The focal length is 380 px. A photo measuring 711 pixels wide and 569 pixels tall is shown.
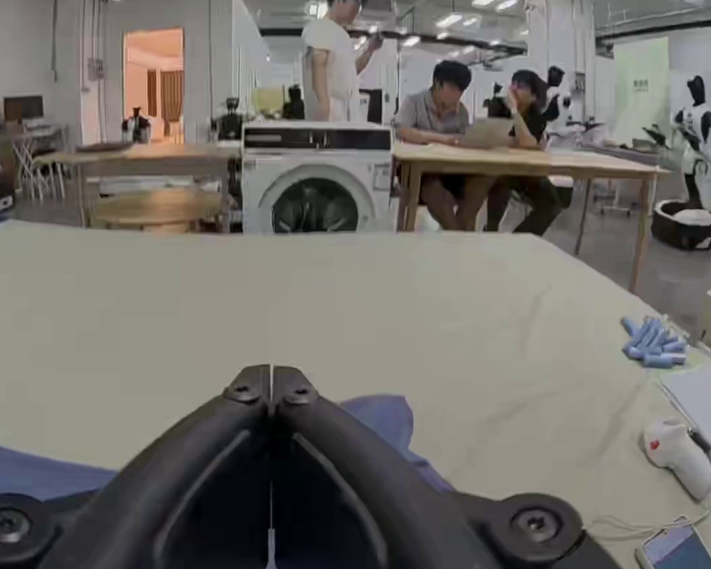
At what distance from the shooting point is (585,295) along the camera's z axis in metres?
0.751

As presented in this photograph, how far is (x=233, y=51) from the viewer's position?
5.189 m

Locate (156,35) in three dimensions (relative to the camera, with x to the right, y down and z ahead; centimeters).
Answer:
(-322.2, -410.0, 477.6)

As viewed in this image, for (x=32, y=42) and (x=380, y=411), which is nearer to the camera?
(x=380, y=411)

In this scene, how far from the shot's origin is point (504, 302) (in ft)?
2.354

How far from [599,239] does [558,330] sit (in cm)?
304.3

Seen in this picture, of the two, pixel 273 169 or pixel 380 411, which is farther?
pixel 273 169

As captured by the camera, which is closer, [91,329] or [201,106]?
[91,329]

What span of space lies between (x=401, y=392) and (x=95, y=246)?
808mm

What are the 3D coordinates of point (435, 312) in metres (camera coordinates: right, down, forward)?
(0.142, 0.051, 0.674)

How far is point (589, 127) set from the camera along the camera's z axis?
11.820 ft

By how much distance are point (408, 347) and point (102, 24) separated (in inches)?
277.64

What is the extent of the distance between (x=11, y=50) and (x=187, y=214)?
16.816 feet

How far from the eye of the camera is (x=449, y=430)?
42.3 cm

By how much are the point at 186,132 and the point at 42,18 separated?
3.246m

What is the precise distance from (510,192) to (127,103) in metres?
6.109

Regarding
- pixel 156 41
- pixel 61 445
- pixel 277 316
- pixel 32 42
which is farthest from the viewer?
pixel 156 41

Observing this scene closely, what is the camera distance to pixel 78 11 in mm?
3637

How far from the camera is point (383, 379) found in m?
0.501

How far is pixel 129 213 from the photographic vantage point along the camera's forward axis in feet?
5.065

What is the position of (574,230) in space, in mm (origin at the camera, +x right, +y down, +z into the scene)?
(2085, -391, 3271)

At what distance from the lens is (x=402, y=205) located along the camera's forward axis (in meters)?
1.584

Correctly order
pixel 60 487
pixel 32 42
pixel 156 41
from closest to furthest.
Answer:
1. pixel 60 487
2. pixel 32 42
3. pixel 156 41
